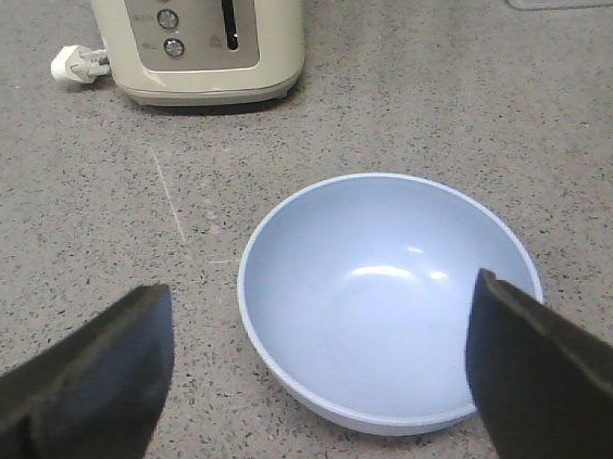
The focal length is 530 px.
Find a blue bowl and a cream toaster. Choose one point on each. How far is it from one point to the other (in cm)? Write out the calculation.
Blue bowl: at (387, 297), depth ≈ 29.1 cm
Cream toaster: at (192, 22), depth ≈ 36.0 cm
Offset across the image ≈ 21.1 cm
Depth offset = 36.0 - 29.1 = 6.9 cm
Total distance = √(offset across the image² + depth offset²) = √(21.1² + 6.9²) = 22.2 cm
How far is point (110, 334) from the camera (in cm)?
8.4
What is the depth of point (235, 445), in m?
0.24
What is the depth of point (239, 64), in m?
0.39
